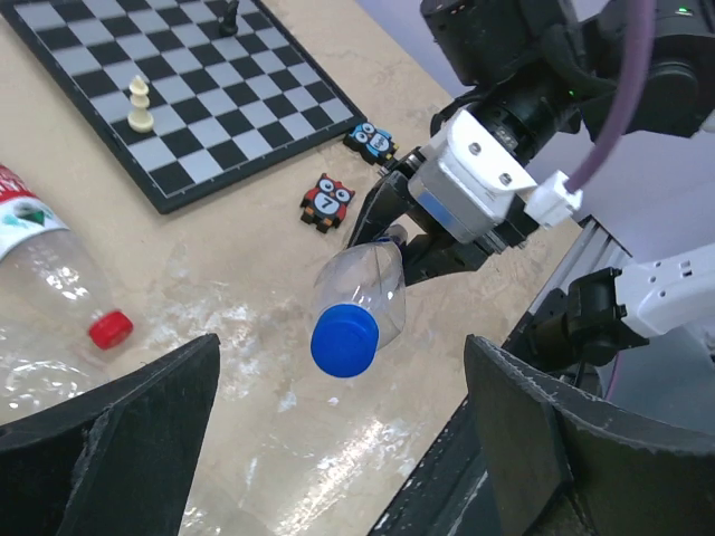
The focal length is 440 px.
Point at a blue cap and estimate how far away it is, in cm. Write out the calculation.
Pixel: (346, 334)
Edges: (336, 375), (353, 305)
Apparent span = √((353 − 336)² + (375 − 305)²) = 72 px
Physical span ≈ 3.4 cm
Distance = focal length × physical span ÷ apparent span = 440 × 3.4 ÷ 72 = 20.8 cm
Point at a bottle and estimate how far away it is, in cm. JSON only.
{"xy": [46, 262], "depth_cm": 35.1}
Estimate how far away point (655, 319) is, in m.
0.414
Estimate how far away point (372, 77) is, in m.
0.691
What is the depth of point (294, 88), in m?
0.585
